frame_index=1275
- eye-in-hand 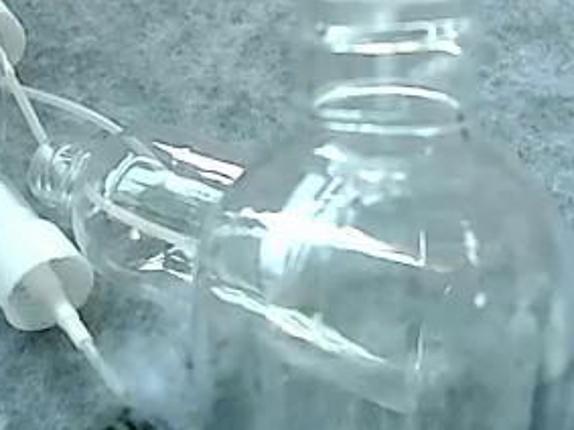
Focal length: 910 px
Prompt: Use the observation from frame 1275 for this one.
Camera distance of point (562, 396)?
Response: 11.0 cm, roughly.

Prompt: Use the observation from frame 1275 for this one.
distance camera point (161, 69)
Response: That's 28.4 cm.

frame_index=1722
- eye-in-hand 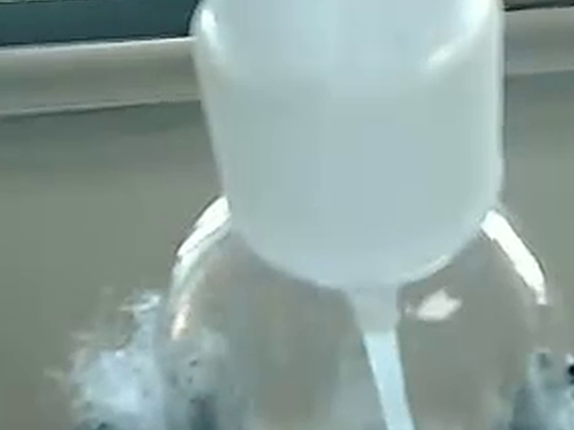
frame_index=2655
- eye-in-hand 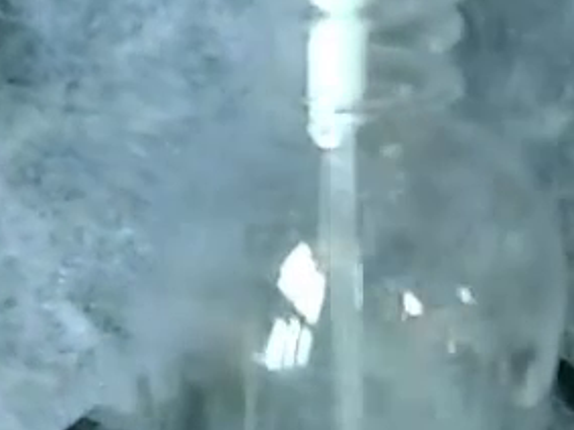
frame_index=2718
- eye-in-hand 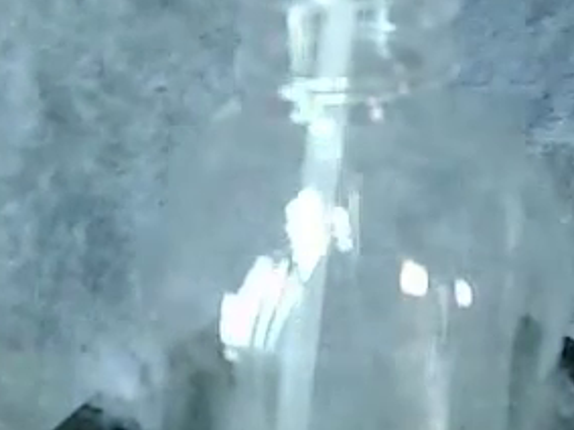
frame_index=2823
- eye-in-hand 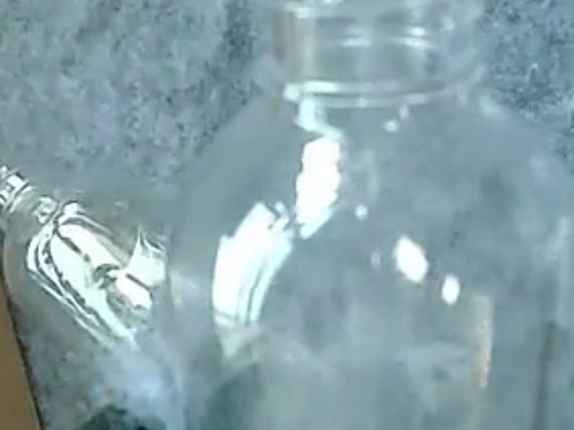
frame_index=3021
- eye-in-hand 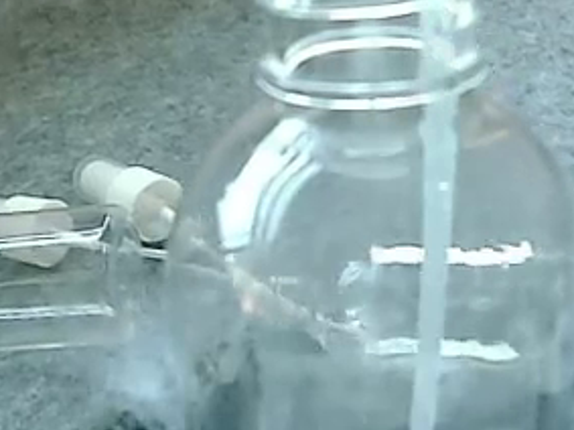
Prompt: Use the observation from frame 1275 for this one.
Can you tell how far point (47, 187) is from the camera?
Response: Estimated at 24.9 cm.

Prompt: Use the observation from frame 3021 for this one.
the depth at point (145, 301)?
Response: 28.8 cm or so.

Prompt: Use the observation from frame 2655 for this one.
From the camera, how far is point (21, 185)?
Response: Roughly 10.0 cm from the viewpoint.

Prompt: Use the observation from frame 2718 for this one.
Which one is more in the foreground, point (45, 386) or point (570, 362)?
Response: Should be point (570, 362).

